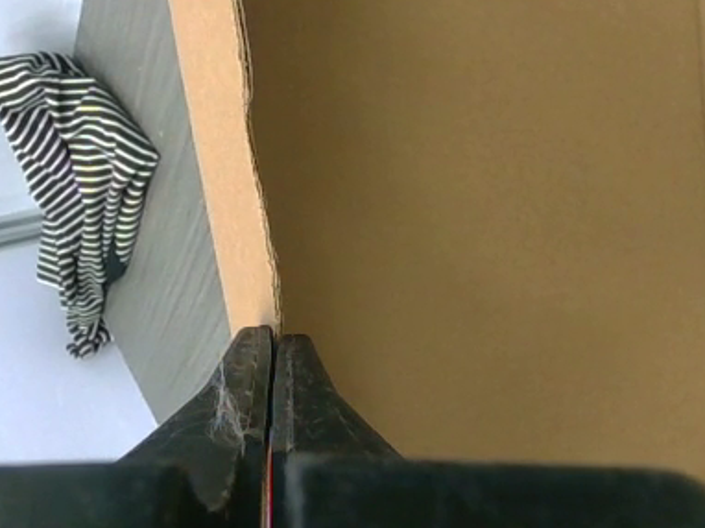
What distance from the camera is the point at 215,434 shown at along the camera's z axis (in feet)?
0.29

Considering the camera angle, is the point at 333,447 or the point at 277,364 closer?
the point at 333,447

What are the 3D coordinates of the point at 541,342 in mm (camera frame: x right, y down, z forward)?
(60, 25, 242)

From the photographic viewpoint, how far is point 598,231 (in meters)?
0.25

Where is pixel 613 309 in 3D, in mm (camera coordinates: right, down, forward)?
(87, 15, 254)

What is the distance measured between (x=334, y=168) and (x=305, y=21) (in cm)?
4.1

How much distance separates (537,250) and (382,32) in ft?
0.28

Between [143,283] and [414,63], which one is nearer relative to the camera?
[414,63]

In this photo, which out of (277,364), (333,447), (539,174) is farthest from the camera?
(539,174)

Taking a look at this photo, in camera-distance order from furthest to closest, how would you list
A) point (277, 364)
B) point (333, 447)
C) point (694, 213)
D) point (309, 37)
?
point (694, 213), point (309, 37), point (277, 364), point (333, 447)

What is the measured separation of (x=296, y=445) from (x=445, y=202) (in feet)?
0.47

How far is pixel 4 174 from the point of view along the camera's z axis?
2.432 ft

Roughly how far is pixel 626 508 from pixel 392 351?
0.600 feet

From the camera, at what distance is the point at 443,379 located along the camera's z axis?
226 mm

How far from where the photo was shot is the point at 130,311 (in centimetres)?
67.8

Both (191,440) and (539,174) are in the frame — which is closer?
(191,440)

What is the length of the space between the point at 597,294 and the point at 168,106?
1.240 ft

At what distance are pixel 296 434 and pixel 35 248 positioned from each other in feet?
2.66

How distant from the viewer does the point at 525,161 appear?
9.10 inches

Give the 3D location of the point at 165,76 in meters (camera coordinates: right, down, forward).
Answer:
(-0.139, -0.139, 0.524)

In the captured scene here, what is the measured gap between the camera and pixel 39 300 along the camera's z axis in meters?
0.78

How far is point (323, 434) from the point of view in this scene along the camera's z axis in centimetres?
9.0

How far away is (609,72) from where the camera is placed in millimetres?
242
